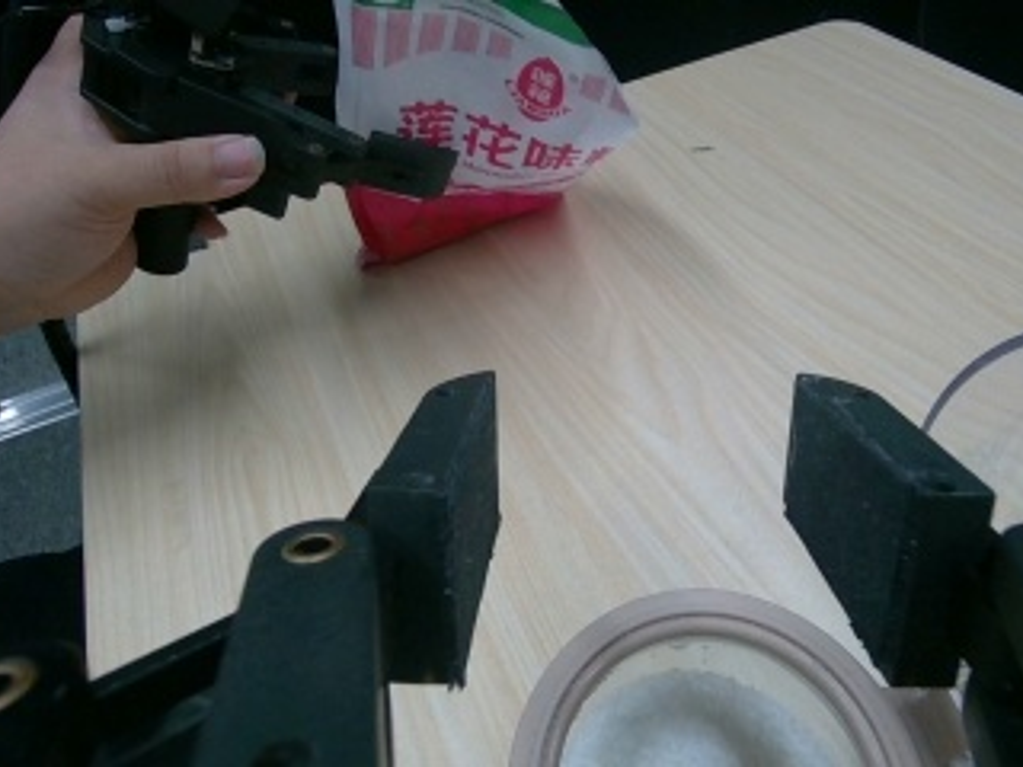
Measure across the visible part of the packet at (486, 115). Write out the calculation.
Physical span ≈ 12.5 cm
Opposite edges: (355, 132), (624, 99)
Span in the image = √((624 - 355)² + (132 - 99)²) = 271 px
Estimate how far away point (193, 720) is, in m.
0.06
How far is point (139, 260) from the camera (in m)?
0.30
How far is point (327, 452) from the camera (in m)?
0.30
